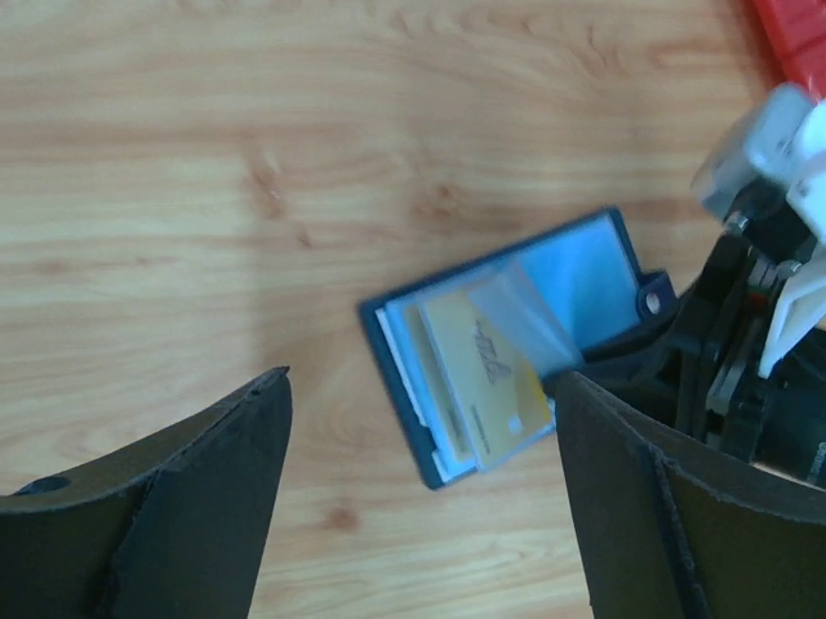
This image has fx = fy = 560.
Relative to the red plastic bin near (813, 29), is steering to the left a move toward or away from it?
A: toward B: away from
B
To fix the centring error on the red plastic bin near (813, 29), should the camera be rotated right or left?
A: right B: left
A
